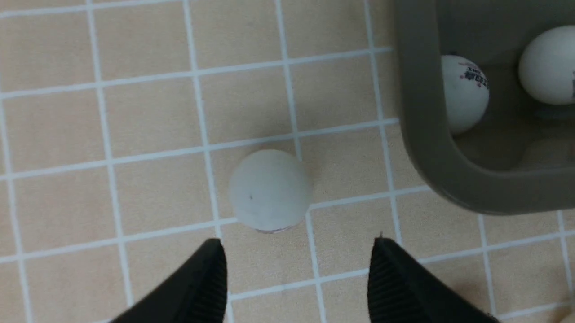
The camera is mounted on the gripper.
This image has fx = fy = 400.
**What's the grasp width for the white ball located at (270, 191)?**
Around 0.038 meters, I'd say.

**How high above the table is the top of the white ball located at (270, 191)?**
Its top is 0.036 meters up.

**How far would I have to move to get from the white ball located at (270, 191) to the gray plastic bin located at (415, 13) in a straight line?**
Just about 0.090 meters.

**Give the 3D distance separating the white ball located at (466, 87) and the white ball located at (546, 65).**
They're about 0.051 meters apart.

